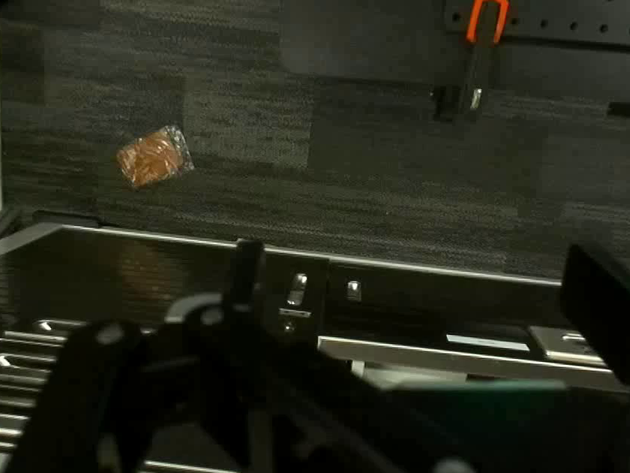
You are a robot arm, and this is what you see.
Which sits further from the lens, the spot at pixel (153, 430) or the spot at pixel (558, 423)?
The spot at pixel (153, 430)
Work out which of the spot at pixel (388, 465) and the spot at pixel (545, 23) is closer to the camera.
The spot at pixel (388, 465)
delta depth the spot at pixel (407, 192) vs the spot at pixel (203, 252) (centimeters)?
19.5 cm
